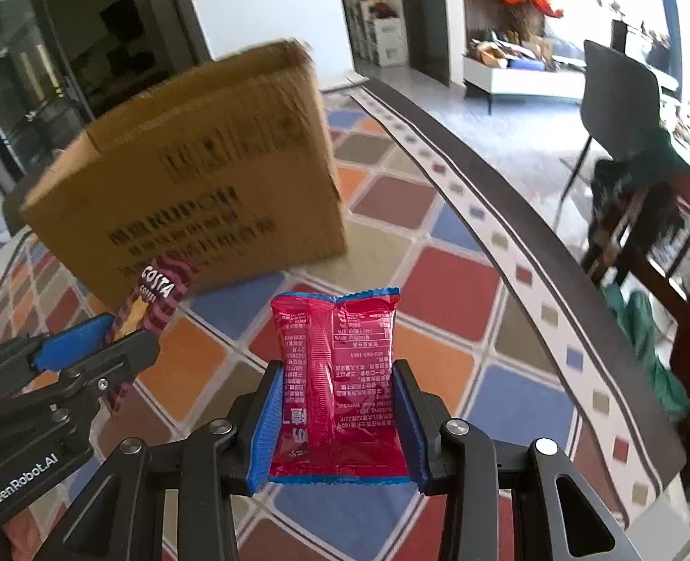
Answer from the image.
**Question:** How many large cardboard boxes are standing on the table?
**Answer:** One

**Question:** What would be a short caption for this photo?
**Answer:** Robot grippers handling packets over a colourful tabletop

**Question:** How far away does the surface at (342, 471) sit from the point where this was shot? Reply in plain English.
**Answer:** About 98 millimeters.

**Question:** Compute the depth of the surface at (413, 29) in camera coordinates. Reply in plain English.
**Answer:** About 2434 millimeters from the camera.

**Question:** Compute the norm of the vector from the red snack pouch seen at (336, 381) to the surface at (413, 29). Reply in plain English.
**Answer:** approx 3623 millimeters

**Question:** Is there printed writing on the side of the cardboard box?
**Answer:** Yes, dark printed writing

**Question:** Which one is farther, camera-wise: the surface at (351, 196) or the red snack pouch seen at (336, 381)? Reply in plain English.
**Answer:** My answer is the surface at (351, 196).

